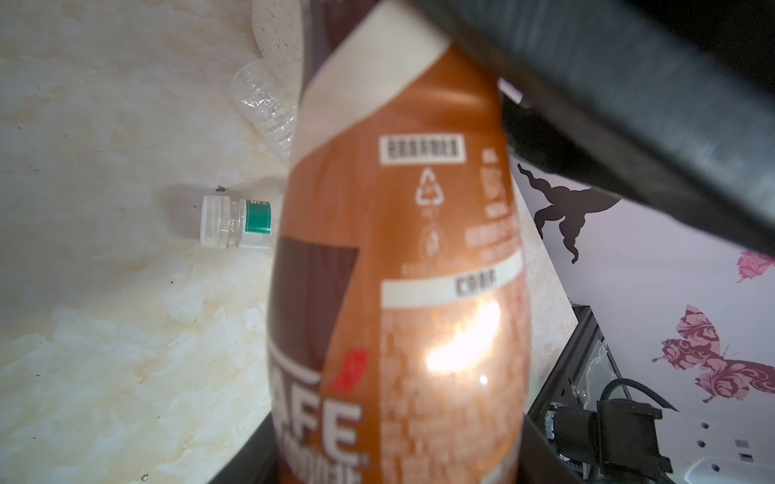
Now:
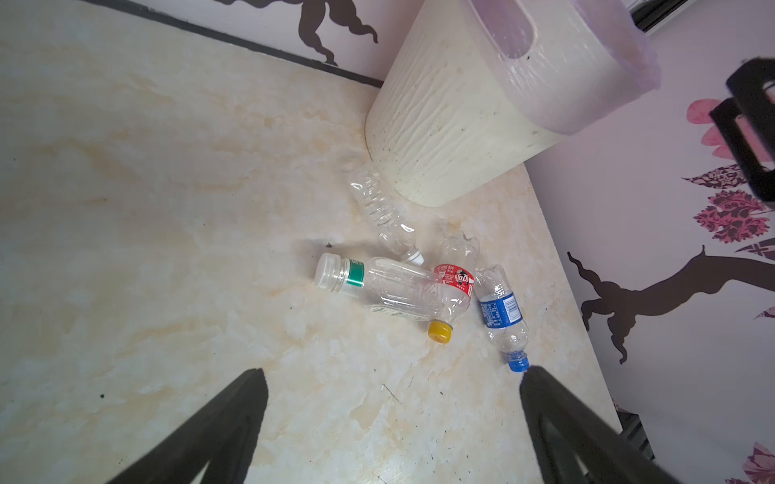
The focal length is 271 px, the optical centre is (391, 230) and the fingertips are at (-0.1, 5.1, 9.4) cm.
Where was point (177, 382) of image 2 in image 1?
out of view
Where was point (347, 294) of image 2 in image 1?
[254, 245]
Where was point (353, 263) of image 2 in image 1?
[252, 205]
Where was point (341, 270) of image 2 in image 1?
[233, 216]
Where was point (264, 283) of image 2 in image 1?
[115, 256]
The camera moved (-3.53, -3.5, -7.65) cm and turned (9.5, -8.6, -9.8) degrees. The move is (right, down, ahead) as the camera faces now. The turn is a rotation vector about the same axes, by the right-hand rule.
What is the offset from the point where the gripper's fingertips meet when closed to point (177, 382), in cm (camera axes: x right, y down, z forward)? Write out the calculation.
Same point in image 1: out of view, so can't triangulate
Depth by eye ≈ 24.5 cm
Right of the camera ≈ -19.4 cm
Down from the camera ≈ 12.9 cm
From the fingertips = (right, down, depth) - fingertips = (-19.4, 12.9, 24.5) - (-0.1, 5.1, 9.4) = (-19.3, 7.8, 15.1) cm
Between the fingers? no
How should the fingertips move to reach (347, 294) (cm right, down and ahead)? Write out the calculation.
Same point in image 1: (254, 245)
Lens distortion: small
Without the rotation = (254, 245) rotated by (-9.5, 8.6, 9.8) degrees = (296, 269)
Shift in x = 296 - 347 = -51 px
Pixels from centre = 296 - 391 = -95 px
Depth = (focal length × move right - pixels from centre × move ahead) / shift = (271 × (-3.53) - (-95) × (-7.65)) / (-51) = (-956.63 - 726.75) / (-51) = -1683.38 / (-51) = 33.0 cm
Right of the camera ≈ -5.4 cm
Down from the camera ≈ 7.3 cm
From the fingertips = (right, down, depth) - fingertips = (-5.4, 7.3, 33.0) - (-0.1, 5.1, 9.4) = (-5.3, 2.2, 23.6) cm
Between the fingers? no
